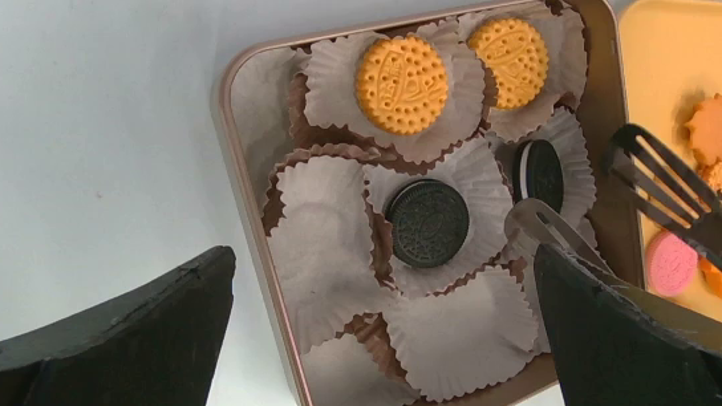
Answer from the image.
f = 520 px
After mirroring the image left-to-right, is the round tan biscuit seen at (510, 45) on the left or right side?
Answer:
left
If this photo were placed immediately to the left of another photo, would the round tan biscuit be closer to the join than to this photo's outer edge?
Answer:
yes
